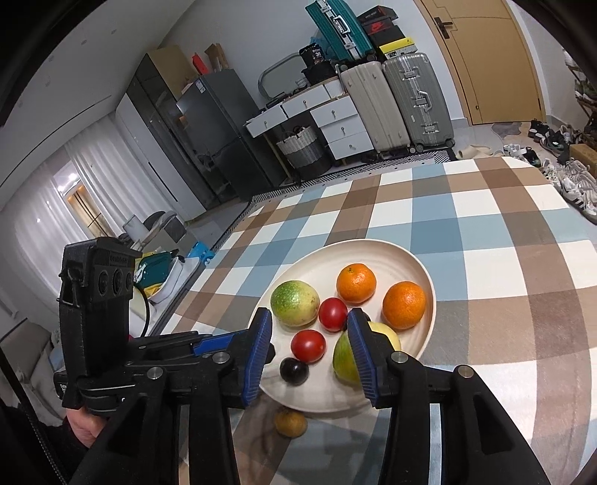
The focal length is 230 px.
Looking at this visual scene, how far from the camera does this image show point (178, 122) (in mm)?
2030

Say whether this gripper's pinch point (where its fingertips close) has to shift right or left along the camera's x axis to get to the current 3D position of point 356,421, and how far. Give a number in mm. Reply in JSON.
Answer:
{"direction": "right", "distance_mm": 37}

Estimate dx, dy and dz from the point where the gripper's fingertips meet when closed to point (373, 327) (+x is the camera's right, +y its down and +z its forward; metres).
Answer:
(0.045, 0.013, 0.025)

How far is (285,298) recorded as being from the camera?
8.76 inches

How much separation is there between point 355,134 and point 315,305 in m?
1.798

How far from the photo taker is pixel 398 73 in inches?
43.81

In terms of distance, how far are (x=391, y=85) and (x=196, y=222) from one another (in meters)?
3.161

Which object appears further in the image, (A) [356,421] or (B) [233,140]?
(B) [233,140]

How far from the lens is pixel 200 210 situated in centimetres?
311.7

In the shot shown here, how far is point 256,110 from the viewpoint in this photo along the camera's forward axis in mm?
2134

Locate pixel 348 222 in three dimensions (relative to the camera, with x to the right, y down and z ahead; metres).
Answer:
(0.061, -0.056, 0.357)

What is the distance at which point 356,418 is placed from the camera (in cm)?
14.8

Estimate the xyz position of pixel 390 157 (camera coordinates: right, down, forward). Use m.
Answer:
(0.678, -0.847, 1.703)

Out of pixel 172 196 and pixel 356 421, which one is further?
pixel 172 196

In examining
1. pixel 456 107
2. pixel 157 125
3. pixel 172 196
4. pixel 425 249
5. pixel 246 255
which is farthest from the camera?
pixel 172 196

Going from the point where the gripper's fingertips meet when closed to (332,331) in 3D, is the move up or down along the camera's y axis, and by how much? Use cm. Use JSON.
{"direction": "down", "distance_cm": 3.4}

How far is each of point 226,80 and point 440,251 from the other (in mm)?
2616

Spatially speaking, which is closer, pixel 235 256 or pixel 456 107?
pixel 235 256

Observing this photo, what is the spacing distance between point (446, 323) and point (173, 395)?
20.2cm

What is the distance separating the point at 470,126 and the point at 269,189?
226.1 centimetres

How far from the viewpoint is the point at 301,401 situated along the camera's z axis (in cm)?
16.1

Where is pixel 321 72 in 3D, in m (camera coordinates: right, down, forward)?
(0.099, -1.487, 1.391)

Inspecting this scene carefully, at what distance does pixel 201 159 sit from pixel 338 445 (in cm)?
298.5

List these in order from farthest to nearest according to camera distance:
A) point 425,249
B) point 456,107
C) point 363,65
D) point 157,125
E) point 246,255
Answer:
point 157,125 > point 456,107 > point 363,65 > point 246,255 > point 425,249

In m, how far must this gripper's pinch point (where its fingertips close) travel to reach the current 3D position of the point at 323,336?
0.101

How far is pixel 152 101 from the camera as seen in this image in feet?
5.961

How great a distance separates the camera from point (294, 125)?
78.08 inches
